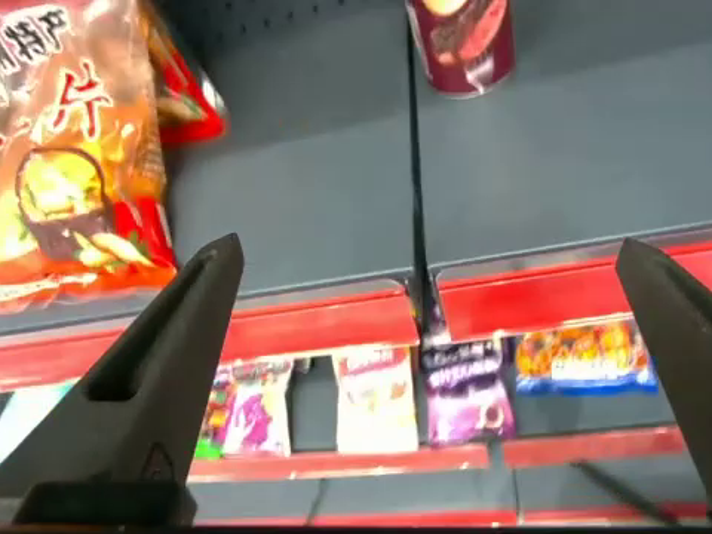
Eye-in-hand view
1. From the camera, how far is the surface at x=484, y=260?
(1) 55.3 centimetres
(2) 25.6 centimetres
(2)
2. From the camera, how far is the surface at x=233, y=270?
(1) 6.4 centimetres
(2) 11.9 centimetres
(2)
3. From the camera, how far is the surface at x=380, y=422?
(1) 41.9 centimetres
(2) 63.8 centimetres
(2)
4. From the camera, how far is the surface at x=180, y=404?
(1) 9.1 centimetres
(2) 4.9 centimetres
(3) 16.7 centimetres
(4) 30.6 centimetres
(1)
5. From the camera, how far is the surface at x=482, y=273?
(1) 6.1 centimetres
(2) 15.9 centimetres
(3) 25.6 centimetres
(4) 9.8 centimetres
(3)
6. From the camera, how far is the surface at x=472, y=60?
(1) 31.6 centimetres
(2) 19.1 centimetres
(1)
